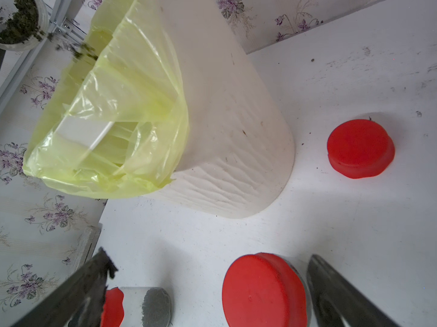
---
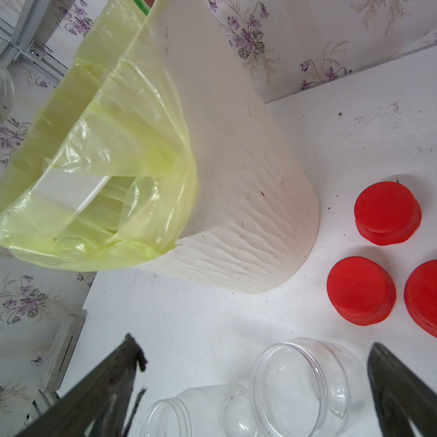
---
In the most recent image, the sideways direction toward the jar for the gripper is right.
